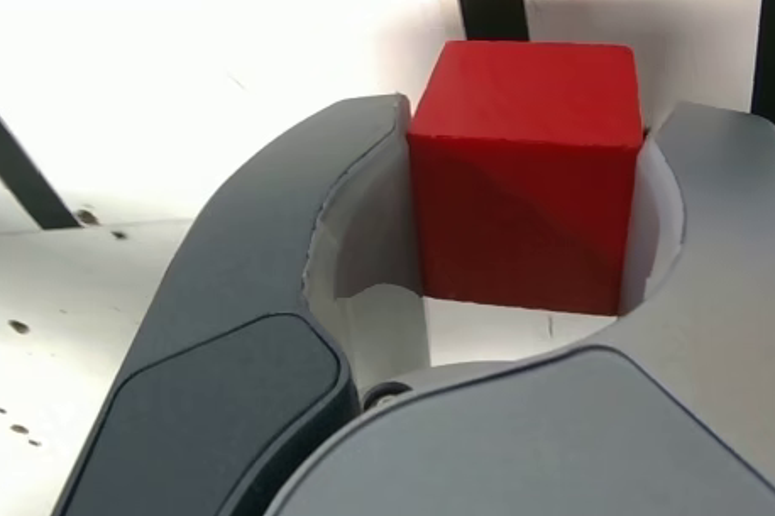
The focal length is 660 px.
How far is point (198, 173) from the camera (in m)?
0.240
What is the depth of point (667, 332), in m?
0.064
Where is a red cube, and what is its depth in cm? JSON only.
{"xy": [525, 136], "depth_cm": 10.7}
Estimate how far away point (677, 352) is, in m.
0.062
